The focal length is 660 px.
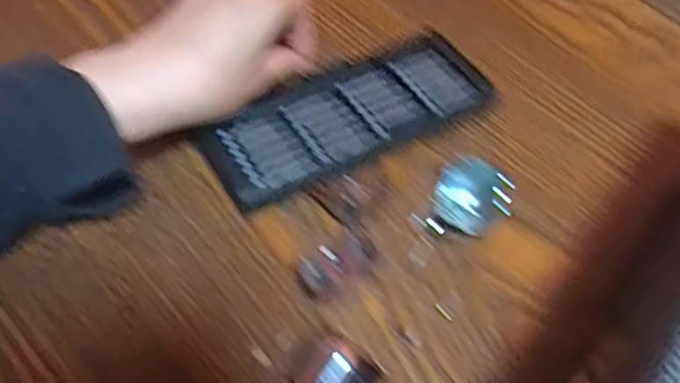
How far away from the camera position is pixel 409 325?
28.7cm

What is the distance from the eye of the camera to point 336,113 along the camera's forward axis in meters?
0.338

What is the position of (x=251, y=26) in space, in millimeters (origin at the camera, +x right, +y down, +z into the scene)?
(-42, -78, 312)

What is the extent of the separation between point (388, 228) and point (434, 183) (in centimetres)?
3.7

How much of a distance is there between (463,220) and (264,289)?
0.102 m

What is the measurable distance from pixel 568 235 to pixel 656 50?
0.157 meters

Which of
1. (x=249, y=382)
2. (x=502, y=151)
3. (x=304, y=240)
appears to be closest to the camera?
(x=249, y=382)

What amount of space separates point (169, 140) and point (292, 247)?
9.0 centimetres

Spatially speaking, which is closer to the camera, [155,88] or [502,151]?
[155,88]

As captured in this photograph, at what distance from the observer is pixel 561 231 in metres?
0.324

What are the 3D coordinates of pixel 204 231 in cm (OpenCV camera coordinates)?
(-6.3, 1.9, 30.7)

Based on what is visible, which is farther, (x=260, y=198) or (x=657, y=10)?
(x=657, y=10)

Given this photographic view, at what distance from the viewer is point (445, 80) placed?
14.17 inches

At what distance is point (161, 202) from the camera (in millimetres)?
316

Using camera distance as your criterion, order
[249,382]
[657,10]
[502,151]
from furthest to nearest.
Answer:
[657,10], [502,151], [249,382]

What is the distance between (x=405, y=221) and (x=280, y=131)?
0.251ft

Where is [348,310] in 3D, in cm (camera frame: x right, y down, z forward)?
(0.4, 5.1, 28.6)

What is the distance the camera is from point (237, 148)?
1.049 ft

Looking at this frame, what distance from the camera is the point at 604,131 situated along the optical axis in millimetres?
368

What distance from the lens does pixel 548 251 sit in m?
0.316

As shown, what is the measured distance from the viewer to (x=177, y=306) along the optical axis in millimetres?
292

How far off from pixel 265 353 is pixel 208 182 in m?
0.091

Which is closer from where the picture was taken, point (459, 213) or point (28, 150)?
point (28, 150)
